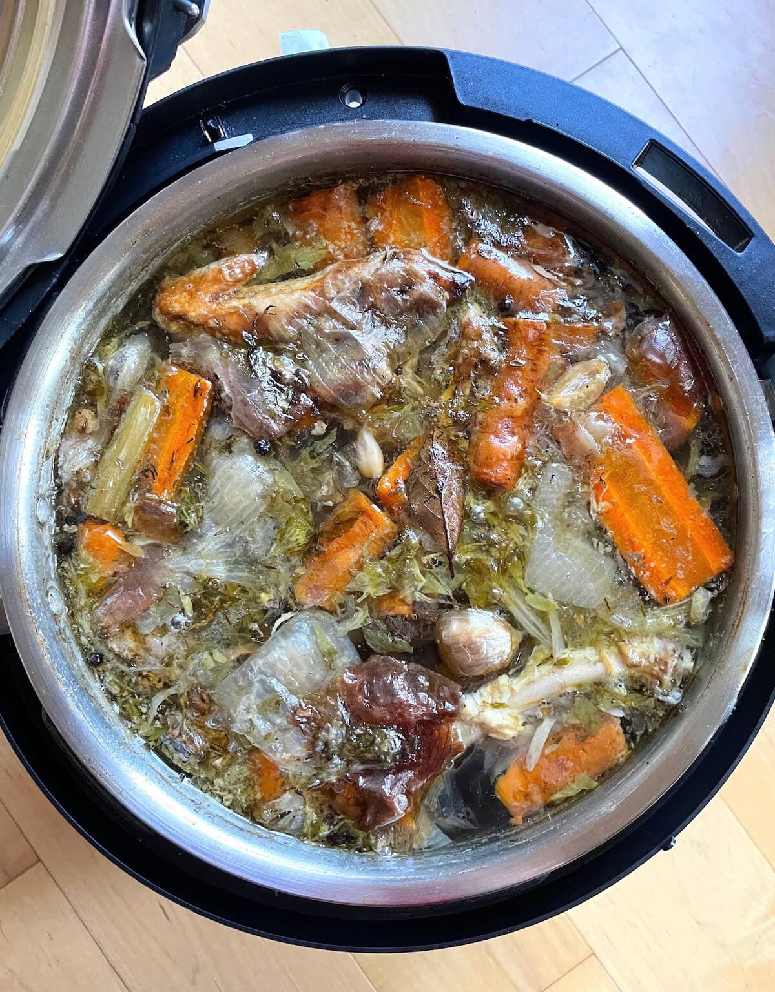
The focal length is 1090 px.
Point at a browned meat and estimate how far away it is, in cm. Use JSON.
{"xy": [329, 317], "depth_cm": 35.1}
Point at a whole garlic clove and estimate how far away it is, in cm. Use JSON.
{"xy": [475, 642], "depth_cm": 34.3}
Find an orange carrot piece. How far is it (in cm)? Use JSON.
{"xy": [653, 507], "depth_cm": 34.6}
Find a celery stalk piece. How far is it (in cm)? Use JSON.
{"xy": [123, 456], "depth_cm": 34.7}
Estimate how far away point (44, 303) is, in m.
0.352
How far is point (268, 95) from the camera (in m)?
0.353
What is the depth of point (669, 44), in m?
0.446
